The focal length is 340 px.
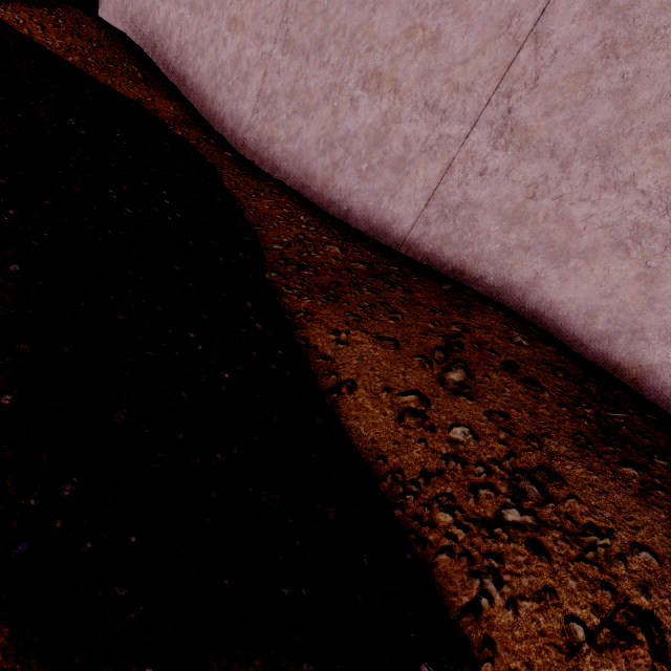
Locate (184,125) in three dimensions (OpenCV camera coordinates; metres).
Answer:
(-2.83, -3.93, 6.28)

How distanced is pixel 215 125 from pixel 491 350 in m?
6.96

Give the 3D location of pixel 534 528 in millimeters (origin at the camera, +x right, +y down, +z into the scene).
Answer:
(884, 861, 1493)

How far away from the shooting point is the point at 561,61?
278 cm

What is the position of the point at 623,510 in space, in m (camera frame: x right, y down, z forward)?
(1.33, 0.81, 1.55)

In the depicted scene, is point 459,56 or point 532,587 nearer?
point 532,587

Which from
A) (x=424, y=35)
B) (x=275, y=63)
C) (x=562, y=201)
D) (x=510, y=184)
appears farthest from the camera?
(x=275, y=63)

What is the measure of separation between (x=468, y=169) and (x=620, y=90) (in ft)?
3.84

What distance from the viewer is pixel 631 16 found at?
8.13 ft

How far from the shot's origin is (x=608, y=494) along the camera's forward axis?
1609mm

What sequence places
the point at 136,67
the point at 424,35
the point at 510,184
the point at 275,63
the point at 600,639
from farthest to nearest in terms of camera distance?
the point at 136,67 → the point at 275,63 → the point at 424,35 → the point at 510,184 → the point at 600,639

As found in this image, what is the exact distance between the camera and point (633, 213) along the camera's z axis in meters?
2.51

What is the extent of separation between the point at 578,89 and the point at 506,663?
3751 millimetres

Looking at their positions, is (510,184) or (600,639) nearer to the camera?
(600,639)

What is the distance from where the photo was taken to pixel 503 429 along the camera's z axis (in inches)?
73.2

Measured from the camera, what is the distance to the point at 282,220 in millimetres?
4082

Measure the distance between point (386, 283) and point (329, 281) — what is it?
0.53m

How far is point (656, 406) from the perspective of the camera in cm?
244

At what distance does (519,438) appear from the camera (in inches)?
71.8

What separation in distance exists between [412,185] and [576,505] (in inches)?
131

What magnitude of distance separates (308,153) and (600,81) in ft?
11.1

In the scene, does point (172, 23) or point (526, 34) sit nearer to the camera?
point (526, 34)

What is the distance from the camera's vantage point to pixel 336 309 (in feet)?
8.66
